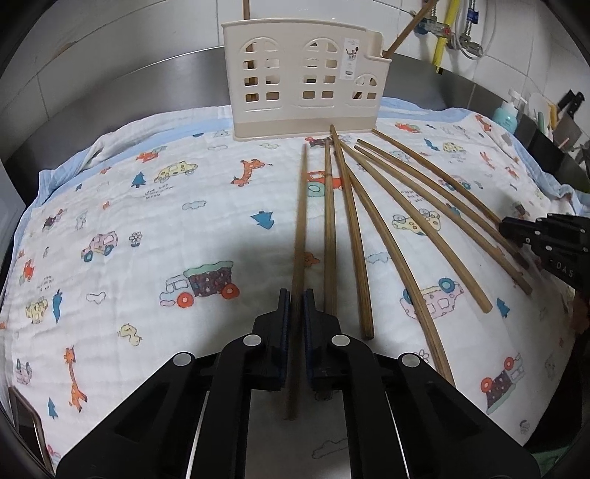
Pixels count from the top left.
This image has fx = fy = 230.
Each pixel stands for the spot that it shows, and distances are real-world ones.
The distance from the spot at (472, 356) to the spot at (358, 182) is seventeen centimetres.
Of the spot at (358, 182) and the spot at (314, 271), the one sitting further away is the spot at (358, 182).
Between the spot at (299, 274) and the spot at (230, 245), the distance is five centimetres.
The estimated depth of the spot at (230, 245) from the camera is fifteen centimetres.
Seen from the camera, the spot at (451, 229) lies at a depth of seventeen centimetres.
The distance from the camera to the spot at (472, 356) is ten centimetres.
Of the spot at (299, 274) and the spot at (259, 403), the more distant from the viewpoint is the spot at (299, 274).
